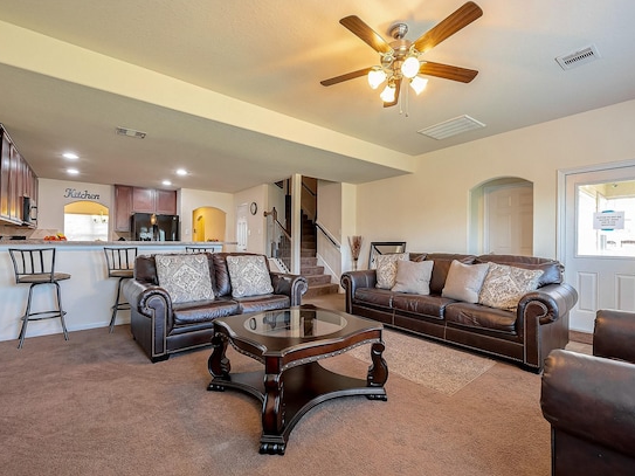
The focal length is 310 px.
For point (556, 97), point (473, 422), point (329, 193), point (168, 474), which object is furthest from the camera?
point (329, 193)

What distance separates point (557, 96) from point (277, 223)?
5.65 metres

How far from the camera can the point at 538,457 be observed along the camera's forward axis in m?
1.56

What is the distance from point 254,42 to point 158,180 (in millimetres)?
5479

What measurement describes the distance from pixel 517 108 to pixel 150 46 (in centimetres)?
374

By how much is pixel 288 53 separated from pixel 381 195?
13.0 feet

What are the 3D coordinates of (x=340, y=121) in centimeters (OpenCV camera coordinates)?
(30, -148, 396)

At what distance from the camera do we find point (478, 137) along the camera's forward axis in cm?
448

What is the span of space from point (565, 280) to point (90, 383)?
5.10 meters

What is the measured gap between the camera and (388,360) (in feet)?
9.34

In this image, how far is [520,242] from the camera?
180 inches

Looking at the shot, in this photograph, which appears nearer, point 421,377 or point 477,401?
point 477,401

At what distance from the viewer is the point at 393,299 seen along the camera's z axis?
3702 mm

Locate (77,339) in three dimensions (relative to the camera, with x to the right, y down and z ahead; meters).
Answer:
(-2.61, 1.11, 3.46)

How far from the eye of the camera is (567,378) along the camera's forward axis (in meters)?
1.01

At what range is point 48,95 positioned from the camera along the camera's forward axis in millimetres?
2811

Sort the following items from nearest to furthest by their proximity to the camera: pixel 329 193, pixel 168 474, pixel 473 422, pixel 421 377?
pixel 168 474 → pixel 473 422 → pixel 421 377 → pixel 329 193

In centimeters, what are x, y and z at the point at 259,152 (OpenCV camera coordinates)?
(-83, -123, 451)

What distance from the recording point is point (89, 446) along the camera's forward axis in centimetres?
167

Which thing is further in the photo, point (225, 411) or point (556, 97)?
point (556, 97)

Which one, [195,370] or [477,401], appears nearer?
[477,401]

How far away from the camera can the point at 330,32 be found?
2.29 meters

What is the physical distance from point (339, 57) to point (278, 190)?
5384mm
